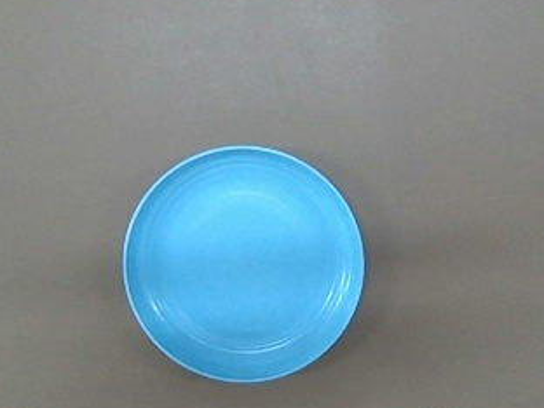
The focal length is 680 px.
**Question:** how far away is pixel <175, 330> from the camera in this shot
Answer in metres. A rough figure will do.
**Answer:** 0.58 m

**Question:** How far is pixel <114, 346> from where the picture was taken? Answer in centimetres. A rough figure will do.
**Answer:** 59 cm

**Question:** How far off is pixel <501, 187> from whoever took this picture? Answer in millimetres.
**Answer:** 569 mm

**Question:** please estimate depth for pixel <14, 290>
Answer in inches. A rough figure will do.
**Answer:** 23 in

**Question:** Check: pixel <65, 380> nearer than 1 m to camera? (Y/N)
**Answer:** Y

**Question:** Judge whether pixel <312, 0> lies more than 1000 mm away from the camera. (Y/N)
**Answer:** N

